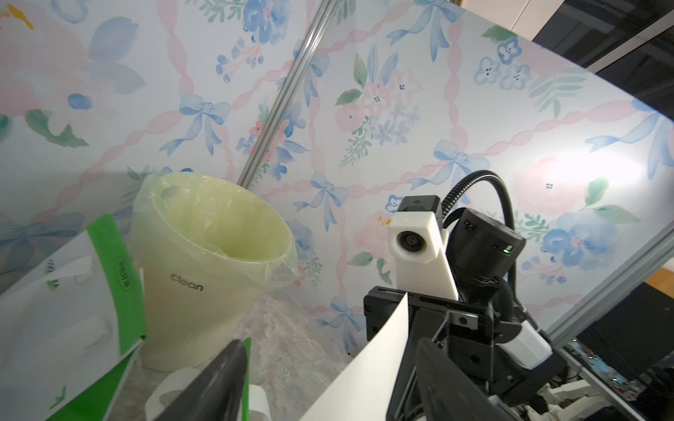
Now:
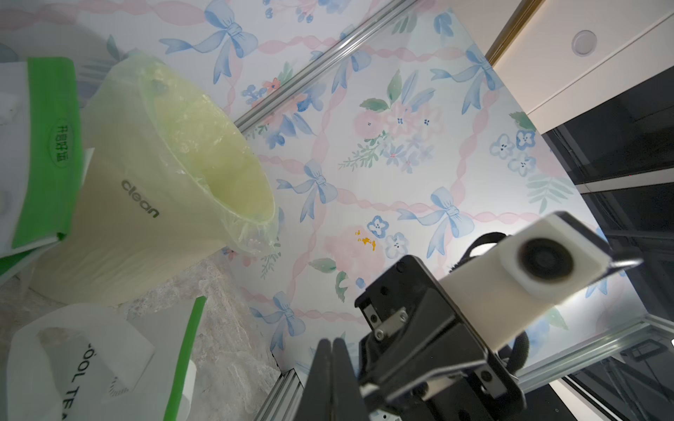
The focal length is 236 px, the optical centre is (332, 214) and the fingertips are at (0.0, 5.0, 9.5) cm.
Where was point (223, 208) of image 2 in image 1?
[243, 263]
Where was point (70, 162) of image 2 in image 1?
[132, 284]
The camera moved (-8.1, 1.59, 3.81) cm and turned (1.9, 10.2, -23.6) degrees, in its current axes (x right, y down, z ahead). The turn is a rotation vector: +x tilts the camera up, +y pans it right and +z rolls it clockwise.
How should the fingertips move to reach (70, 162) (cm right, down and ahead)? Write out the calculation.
In image 1: (132, 284)
Lens distortion: small, but non-square pixels can throw off triangulation
Depth by eye ≈ 19.6 cm
Right of the camera ≈ -21.8 cm
Down from the camera ≈ -4.1 cm
From the fingertips = (right, down, depth) − fingertips = (-21.8, -4.1, 19.6) − (0.0, 5.0, 9.5) = (-21.8, -9.1, 10.1) cm
Between the fingers? no
